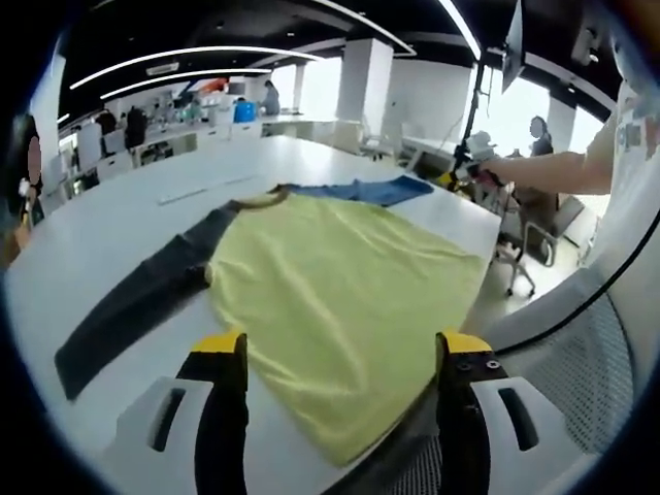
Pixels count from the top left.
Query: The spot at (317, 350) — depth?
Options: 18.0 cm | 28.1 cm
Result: 18.0 cm
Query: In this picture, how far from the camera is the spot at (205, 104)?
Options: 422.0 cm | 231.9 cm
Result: 422.0 cm
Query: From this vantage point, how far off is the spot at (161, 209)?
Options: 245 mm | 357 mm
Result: 357 mm
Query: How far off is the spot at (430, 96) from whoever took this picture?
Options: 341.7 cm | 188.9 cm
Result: 341.7 cm
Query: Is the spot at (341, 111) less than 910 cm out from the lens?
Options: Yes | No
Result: Yes
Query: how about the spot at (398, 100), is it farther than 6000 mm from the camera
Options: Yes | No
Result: No
